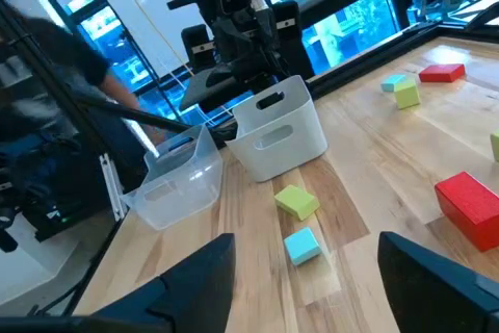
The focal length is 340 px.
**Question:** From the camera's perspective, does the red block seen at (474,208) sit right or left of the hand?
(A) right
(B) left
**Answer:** (A) right

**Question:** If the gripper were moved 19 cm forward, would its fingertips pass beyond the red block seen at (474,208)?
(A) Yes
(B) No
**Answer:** (A) Yes

